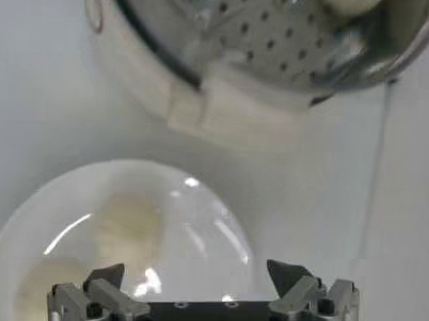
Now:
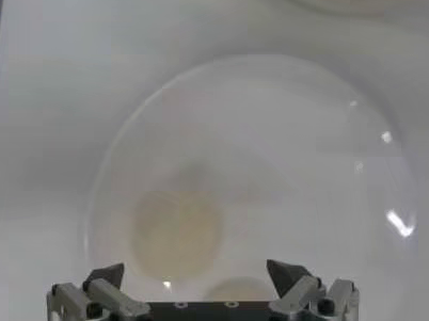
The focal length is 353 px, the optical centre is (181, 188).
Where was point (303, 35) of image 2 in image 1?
[169, 141]
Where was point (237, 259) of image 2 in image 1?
hidden
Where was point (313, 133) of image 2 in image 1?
[174, 217]
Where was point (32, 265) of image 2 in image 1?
out of view
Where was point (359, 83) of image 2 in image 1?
[214, 178]
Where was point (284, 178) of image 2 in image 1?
[151, 252]
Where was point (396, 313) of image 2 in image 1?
out of view
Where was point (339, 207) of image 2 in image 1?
[197, 275]
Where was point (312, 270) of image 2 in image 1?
out of view
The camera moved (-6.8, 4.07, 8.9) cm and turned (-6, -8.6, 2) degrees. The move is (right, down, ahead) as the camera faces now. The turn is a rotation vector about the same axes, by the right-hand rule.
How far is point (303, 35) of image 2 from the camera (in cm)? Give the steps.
Same point in image 1: (169, 141)
Lens distortion: small
Without the rotation = (169, 141) rotated by (6, 8.6, -2) degrees = (220, 102)
Parallax in x = 220 - 303 = -83 px
Pixels from centre = 220 - 181 = 39 px
Depth = (focal length * move right - pixels from centre * move ahead) / parallax = (353 * (-6.8) - 39 * 8.9) / (-83) = (-2400.4 - 347.1) / (-83) = -2747.5 / (-83) = 33.1 cm
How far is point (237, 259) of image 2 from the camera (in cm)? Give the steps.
Same point in image 1: hidden, so can't triangulate
Depth by eye ≈ 33.1 cm
